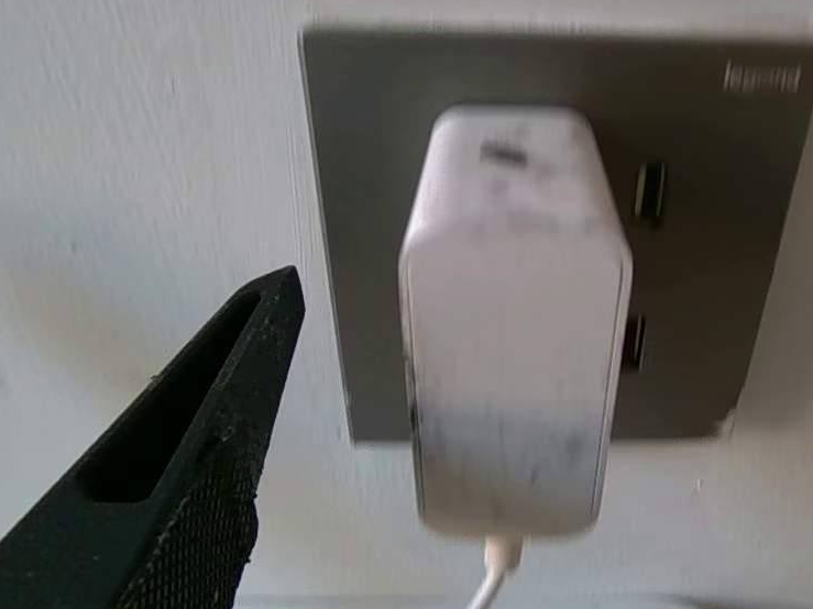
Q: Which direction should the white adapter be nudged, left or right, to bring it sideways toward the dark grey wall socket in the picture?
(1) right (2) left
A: (1)
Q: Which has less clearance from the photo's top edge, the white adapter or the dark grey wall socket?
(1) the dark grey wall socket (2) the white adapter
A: (1)
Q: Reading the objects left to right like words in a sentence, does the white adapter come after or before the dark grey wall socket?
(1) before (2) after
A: (1)
